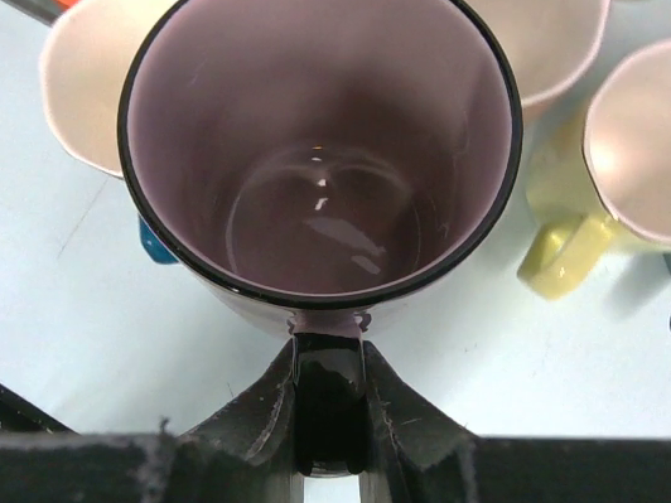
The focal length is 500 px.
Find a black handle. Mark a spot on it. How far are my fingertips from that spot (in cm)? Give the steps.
Where the fingertips would meet: at (331, 350), depth ≈ 14.9 cm
Black handle: at (328, 361), depth ≈ 11.5 cm
Forward = object depth − fingertip depth = 11.5 − 14.9 = -3.4 cm
Right of the fingertips ≈ -0.1 cm
Down from the fingertips ≈ -0.1 cm
Straight-line distance = √(forward² + right² + down²) = √((-3.4)² + (-0.1)² + (-0.1)²) = 3.4 cm
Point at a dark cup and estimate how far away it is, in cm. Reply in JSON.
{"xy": [320, 140], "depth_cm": 17.1}
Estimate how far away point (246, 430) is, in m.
0.081
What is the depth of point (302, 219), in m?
0.176
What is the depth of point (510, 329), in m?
0.308
